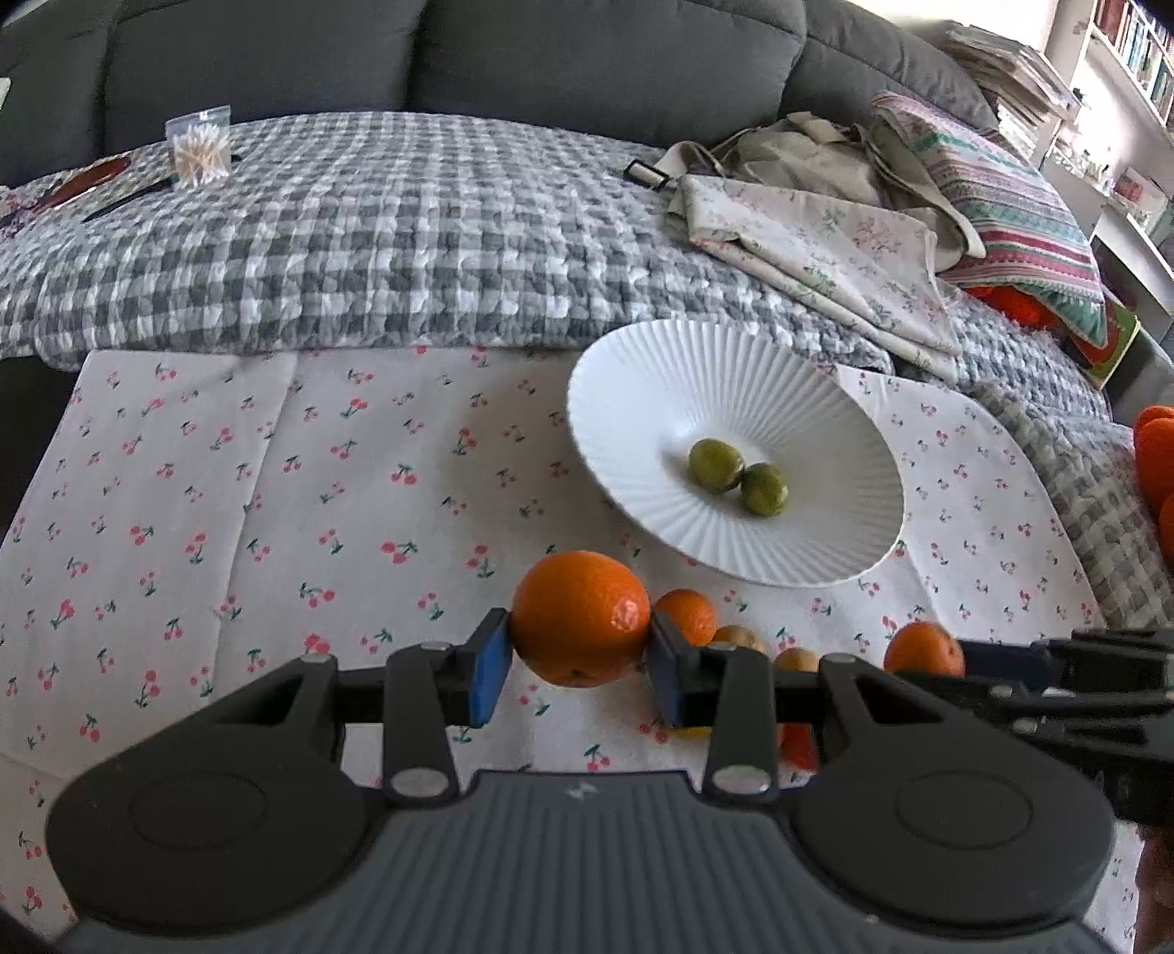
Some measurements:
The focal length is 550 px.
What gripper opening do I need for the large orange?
3.5 centimetres
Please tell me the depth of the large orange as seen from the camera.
12.7 centimetres
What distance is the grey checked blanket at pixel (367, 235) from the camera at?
33.8 centimetres
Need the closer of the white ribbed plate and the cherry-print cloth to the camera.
the cherry-print cloth
